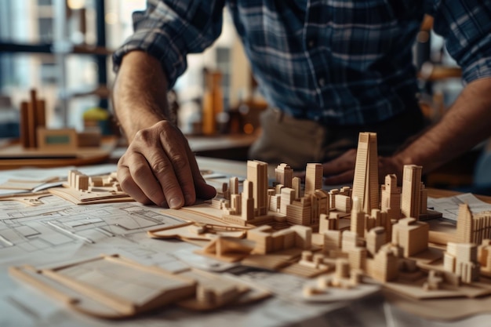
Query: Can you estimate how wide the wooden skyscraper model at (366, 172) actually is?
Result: 4 centimetres
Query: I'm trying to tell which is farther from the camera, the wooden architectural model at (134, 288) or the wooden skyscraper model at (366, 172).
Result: the wooden skyscraper model
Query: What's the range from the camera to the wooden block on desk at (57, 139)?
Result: 197 centimetres
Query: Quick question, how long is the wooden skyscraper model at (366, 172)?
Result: 12 centimetres
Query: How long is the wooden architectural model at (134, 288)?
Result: 32 centimetres
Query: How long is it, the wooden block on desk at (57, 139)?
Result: 10 centimetres
